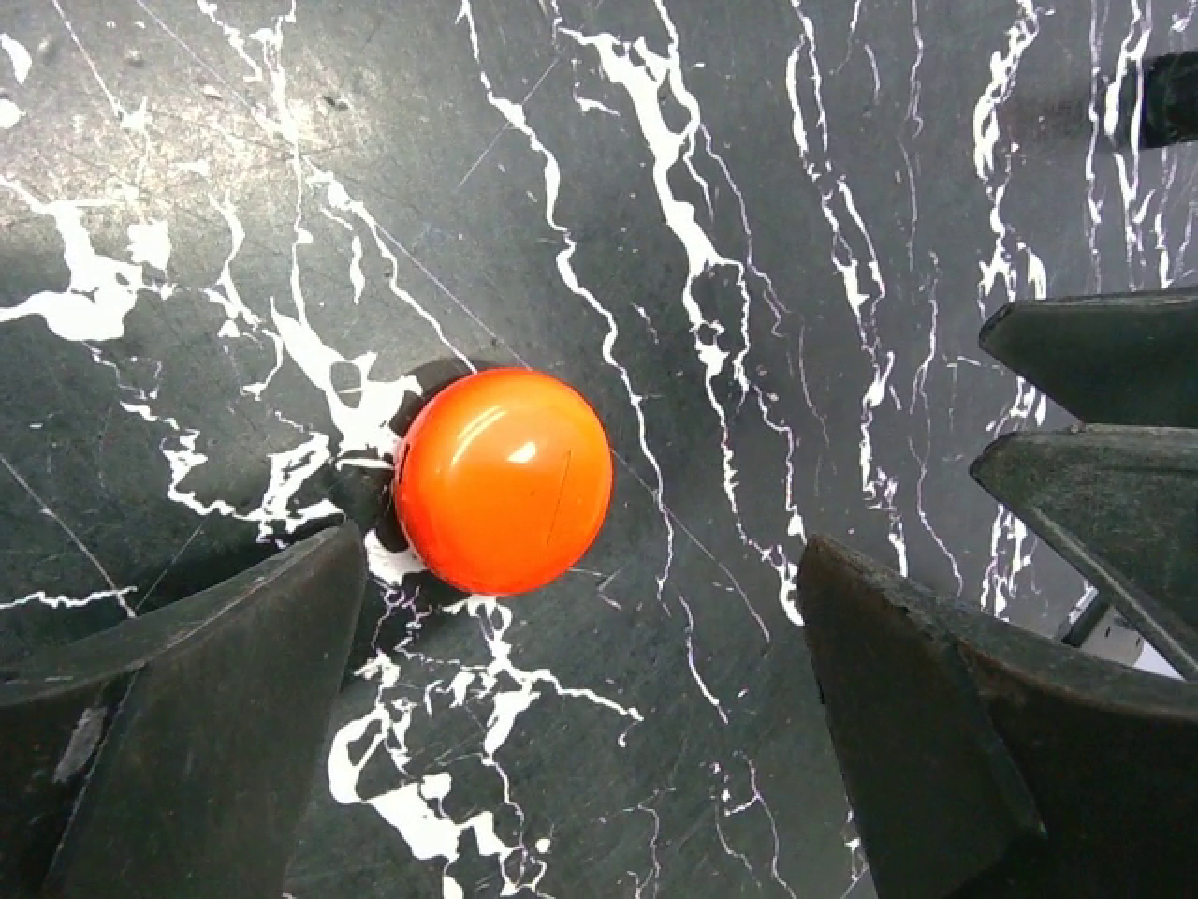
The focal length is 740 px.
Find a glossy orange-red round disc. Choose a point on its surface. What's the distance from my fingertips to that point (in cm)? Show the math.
Where the fingertips would meet: at (576, 548), depth ≈ 14.9 cm
Glossy orange-red round disc: at (506, 457), depth ≈ 14.8 cm
Forward = object depth − fingertip depth = 14.8 − 14.9 = -0.1 cm
Right of the fingertips ≈ -1.4 cm
Down from the fingertips ≈ -1.8 cm
Total distance = √(forward² + right² + down²) = √((-0.1)² + (-1.4)² + (-1.8)²) = 2.3 cm
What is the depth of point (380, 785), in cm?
16.9
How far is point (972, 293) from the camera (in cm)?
28.0
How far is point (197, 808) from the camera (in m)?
0.088
